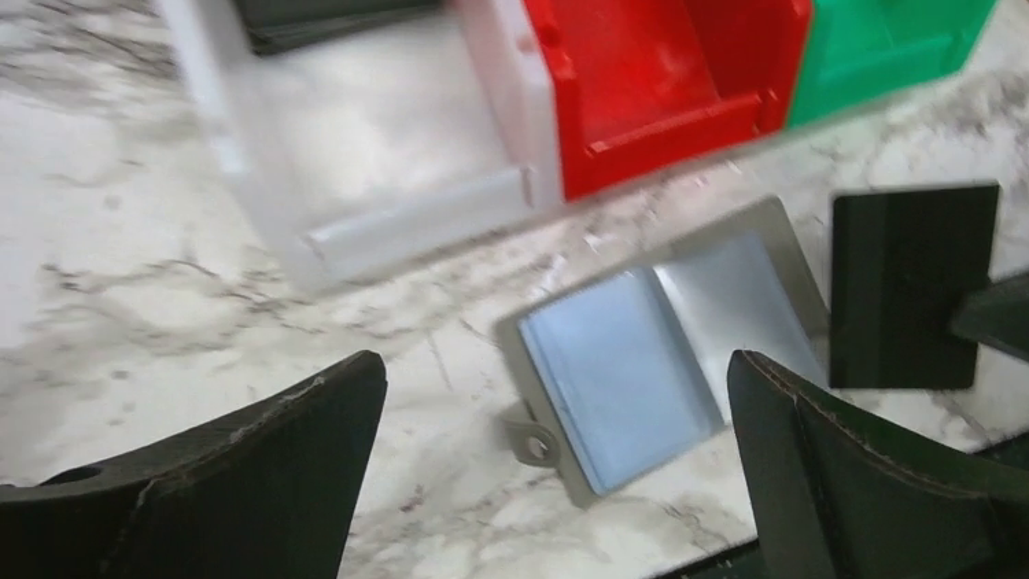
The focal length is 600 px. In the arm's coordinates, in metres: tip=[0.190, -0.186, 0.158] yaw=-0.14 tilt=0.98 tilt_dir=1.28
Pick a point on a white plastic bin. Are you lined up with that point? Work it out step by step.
White plastic bin: pixel (382, 131)
Where the gripper would land if it went straight down: (503, 354)
Gap right in the image ~ -0.060 m
Gap up in the image ~ 0.107 m
Image right, in the arm's axes = (cos(yaw), sin(yaw)) = (cos(-0.14), sin(-0.14)) = (0.990, -0.140)
Image up, in the arm's axes = (-sin(yaw), cos(yaw)) = (0.140, 0.990)
Move = gap right * image right + gap up * image up = -0.060 * (0.990, -0.140) + 0.107 * (0.140, 0.990) = (-0.044, 0.114) m
Goal = tip + move = (0.190, -0.186) + (-0.044, 0.114) = (0.146, -0.072) m
Distance to move = sqrt((-0.044)**2 + 0.114**2) = 0.122 m
Lined up (within 0.02 m)? 0.122 >= 0.02, so no
